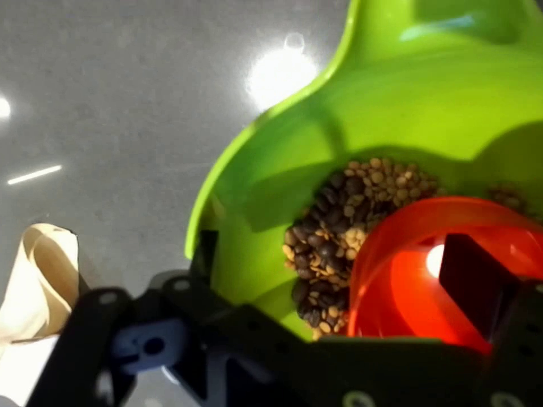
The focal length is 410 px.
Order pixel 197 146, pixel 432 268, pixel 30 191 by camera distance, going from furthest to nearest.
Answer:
pixel 30 191
pixel 197 146
pixel 432 268

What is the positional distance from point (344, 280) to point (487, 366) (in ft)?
0.430

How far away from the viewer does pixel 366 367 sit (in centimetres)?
8.8

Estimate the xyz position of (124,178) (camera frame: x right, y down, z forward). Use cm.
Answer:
(-8.9, -1.5, 24.7)

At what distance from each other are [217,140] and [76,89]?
0.090 m

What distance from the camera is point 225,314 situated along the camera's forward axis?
3.79 inches

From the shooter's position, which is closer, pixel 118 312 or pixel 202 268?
pixel 118 312

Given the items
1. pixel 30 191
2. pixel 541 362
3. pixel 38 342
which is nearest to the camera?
pixel 541 362

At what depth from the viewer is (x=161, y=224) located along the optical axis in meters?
0.251

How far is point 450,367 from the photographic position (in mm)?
90

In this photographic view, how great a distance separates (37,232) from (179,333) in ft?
0.695

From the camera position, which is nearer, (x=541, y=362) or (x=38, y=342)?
(x=541, y=362)

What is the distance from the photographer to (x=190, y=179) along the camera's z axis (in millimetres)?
236

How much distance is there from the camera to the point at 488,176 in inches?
7.48

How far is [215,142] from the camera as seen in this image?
8.81 inches

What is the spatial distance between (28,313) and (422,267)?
25.2 centimetres

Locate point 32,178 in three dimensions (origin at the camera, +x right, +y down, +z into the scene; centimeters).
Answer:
(-15.7, -1.6, 26.6)

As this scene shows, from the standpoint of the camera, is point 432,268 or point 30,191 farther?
point 30,191

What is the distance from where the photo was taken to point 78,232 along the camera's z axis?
27.2 cm

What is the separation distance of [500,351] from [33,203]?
0.281m

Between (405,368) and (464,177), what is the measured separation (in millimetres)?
129

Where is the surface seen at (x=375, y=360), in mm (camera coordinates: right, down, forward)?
(22, 34, 91)

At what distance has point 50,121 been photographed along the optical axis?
0.812 ft
